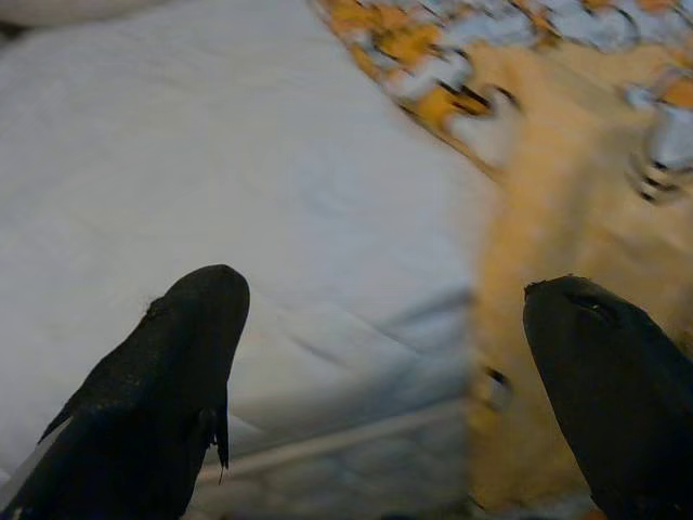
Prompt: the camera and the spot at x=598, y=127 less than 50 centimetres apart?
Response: yes

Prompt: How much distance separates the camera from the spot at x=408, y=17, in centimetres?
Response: Maybe 69.9 centimetres.

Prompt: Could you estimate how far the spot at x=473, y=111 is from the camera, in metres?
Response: The depth is 0.430 metres.

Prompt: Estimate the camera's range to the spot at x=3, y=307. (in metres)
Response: It's roughly 0.361 metres from the lens.

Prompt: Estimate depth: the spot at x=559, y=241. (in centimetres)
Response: It's 30.6 centimetres away.

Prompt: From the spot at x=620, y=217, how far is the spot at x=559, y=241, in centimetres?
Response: Around 5.8 centimetres, point to point.

